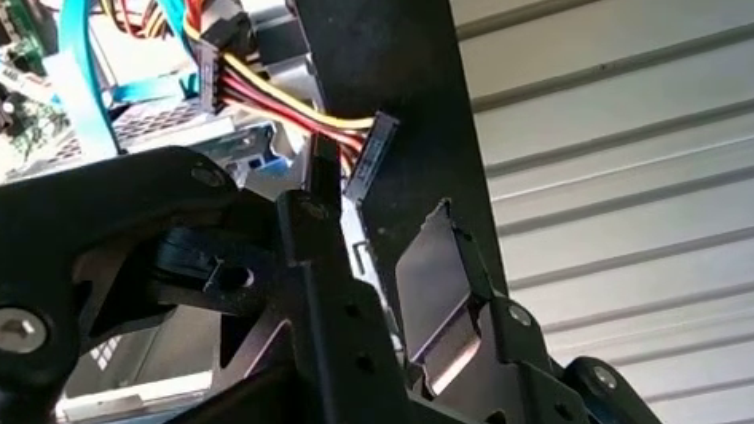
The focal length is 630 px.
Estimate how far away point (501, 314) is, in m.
0.12
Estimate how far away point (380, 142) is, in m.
0.15
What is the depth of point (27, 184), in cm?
8.6
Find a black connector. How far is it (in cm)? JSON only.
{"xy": [372, 158], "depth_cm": 15.1}
